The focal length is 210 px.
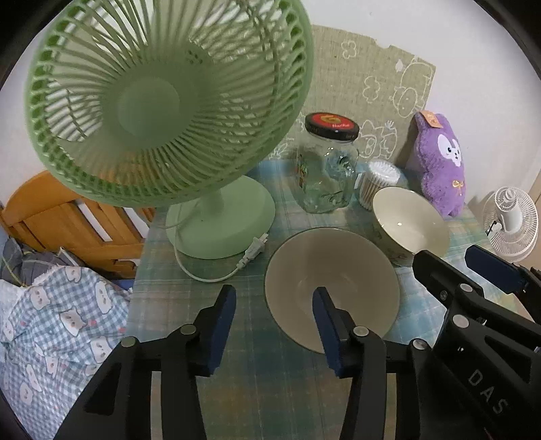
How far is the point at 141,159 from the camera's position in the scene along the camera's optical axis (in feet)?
0.33

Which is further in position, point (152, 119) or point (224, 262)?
point (224, 262)

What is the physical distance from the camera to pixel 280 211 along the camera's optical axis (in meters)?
0.32

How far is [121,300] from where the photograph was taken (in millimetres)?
431

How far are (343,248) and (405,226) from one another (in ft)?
0.46

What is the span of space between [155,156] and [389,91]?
1.323ft

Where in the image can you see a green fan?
[166, 102]

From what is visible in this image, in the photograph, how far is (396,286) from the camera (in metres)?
0.17

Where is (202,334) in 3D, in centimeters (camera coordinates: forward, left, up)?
(7.3, 2.8, -3.9)

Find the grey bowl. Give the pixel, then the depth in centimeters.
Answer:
(333, 288), 21.8 centimeters

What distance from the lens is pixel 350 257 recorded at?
20.8 cm

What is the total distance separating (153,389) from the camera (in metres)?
0.16

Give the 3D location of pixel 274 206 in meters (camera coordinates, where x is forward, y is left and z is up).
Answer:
(0.326, -0.003, 0.046)

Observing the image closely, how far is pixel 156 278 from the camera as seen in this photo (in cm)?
24.5

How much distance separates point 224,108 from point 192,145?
0.03 meters

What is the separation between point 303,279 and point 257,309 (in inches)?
2.53

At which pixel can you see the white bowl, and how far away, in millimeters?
(411, 222), 264 millimeters

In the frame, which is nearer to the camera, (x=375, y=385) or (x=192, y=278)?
(x=375, y=385)

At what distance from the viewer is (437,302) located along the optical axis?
8.65 inches
